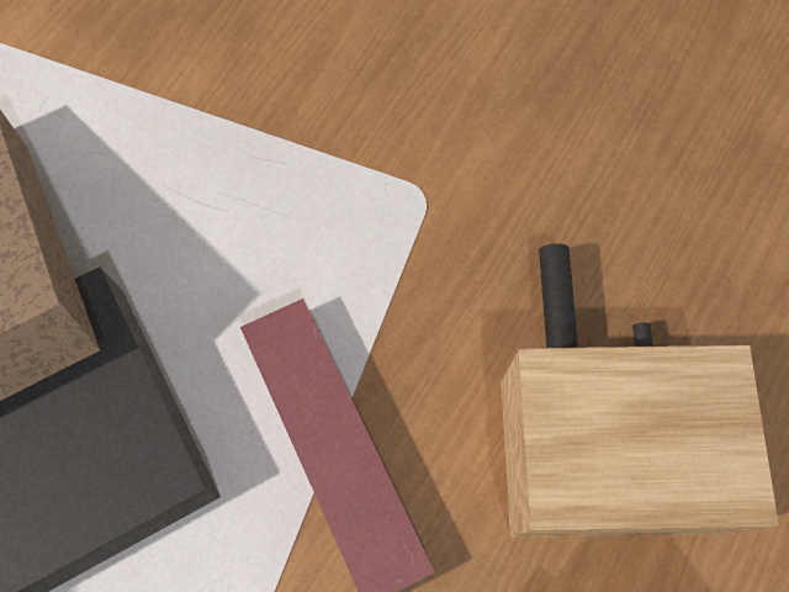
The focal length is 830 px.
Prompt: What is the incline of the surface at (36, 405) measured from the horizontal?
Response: 0 degrees

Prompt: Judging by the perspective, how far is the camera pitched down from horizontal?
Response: 71 degrees

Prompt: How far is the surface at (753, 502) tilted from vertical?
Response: 90 degrees

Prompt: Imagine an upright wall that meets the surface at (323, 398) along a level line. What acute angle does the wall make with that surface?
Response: 90 degrees

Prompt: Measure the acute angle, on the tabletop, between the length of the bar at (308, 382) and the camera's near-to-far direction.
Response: 26 degrees

